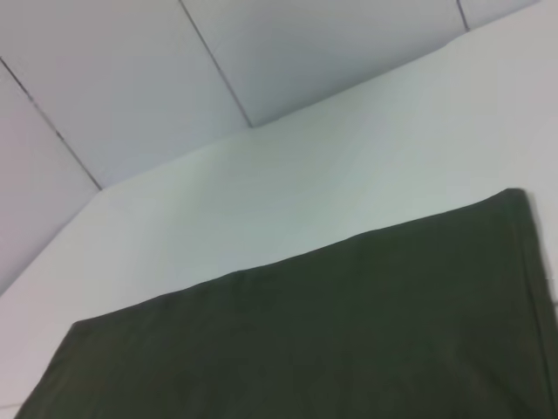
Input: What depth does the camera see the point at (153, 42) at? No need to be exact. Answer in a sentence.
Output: The point at (153, 42) appears at a camera distance of 952 mm.
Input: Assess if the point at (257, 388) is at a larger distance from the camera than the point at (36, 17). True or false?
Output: false
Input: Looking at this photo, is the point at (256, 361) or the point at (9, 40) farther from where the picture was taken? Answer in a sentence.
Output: For the point at (256, 361) versus the point at (9, 40), the deeper object is the point at (9, 40).
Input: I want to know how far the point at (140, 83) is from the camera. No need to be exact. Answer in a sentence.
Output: The camera is separated from the point at (140, 83) by 1007 mm.
